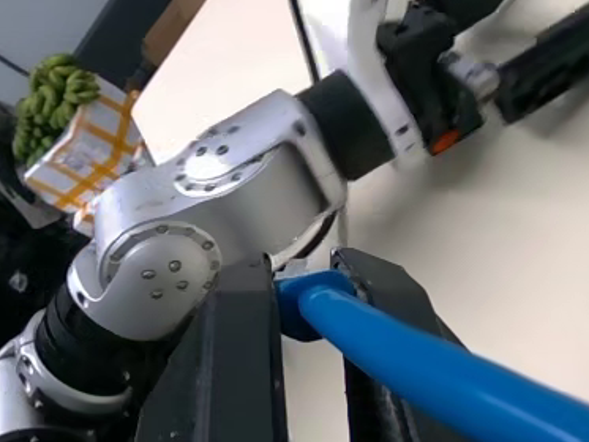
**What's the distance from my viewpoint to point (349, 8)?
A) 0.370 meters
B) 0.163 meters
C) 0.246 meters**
C

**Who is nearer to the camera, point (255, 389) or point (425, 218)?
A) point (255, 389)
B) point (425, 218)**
A

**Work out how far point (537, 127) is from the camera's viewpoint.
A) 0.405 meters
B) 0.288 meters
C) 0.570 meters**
B

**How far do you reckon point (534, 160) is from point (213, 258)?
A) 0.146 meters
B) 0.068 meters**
A

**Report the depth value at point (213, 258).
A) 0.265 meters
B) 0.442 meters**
A

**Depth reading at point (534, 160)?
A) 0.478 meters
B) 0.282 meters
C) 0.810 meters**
B

